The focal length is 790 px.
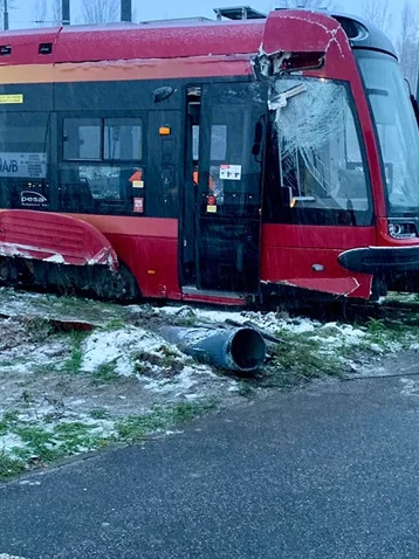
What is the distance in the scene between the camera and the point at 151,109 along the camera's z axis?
29.0 ft

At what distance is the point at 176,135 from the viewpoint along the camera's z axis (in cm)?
876

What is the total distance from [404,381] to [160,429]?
2397 millimetres

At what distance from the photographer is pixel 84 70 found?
9160 mm

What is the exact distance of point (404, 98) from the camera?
28.7ft

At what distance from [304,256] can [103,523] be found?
15.4ft

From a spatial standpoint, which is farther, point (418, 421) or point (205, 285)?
point (205, 285)

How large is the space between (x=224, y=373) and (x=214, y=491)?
2161 millimetres

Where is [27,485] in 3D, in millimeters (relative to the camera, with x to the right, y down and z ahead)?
(-1038, 1174, 4562)

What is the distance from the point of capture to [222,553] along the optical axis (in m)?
3.88

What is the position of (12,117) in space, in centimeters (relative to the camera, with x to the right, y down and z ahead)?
(-248, -204, 976)

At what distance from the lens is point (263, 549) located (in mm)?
3933

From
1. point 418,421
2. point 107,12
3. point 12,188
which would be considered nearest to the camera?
point 418,421

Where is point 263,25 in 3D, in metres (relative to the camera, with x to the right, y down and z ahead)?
(0.58, -2.71, 8.29)

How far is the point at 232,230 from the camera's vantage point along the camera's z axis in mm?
8557

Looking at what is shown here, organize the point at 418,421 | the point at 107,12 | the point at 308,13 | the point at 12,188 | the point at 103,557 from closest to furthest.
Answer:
the point at 103,557
the point at 418,421
the point at 308,13
the point at 12,188
the point at 107,12

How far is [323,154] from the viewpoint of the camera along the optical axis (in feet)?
26.7

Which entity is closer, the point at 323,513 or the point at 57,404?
the point at 323,513

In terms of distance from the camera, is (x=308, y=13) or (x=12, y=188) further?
(x=12, y=188)

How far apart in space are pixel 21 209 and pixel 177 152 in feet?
7.44

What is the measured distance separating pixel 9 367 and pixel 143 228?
2740 millimetres

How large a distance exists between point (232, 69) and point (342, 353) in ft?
10.5

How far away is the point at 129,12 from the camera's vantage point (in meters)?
16.4
